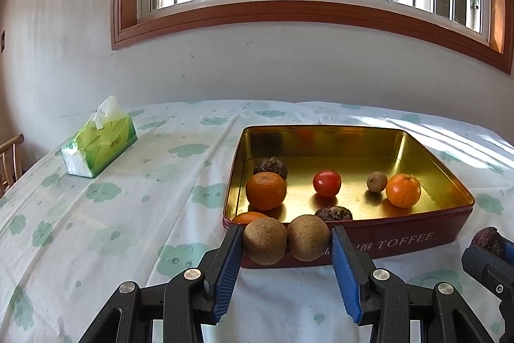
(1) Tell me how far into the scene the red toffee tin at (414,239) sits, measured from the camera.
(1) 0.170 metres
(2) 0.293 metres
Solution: 1
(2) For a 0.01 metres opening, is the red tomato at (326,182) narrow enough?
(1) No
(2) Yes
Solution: 1
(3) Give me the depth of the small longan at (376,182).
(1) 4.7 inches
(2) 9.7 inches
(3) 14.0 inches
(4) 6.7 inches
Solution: 2
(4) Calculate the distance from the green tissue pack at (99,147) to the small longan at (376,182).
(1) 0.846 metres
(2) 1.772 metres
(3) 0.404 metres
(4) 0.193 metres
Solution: 3
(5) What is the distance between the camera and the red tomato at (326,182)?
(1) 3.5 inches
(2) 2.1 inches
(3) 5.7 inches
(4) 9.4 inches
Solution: 4
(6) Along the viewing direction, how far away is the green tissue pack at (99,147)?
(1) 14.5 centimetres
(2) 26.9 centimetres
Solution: 2
